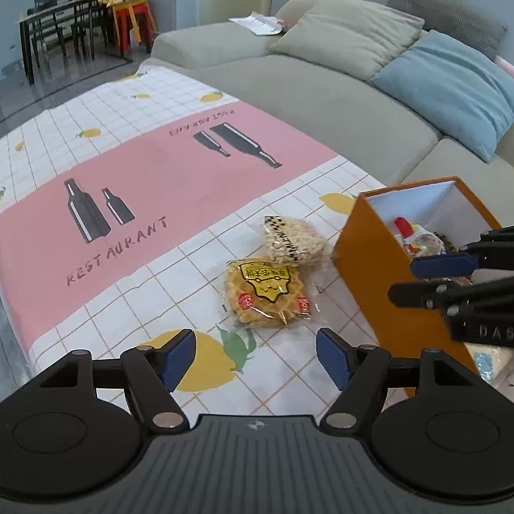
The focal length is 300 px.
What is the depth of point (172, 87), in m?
0.669
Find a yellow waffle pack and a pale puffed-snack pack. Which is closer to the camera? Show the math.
Yellow waffle pack: at (266, 293), depth ≈ 31.3 cm
Pale puffed-snack pack: at (291, 239), depth ≈ 34.8 cm
Comparison: 31.3 < 34.8
Answer: yellow waffle pack
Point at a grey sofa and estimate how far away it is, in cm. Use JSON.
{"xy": [317, 99], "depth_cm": 66.4}
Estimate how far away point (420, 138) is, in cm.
61.8
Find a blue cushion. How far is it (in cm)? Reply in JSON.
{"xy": [452, 87], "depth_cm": 59.6}
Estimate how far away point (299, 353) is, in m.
0.307
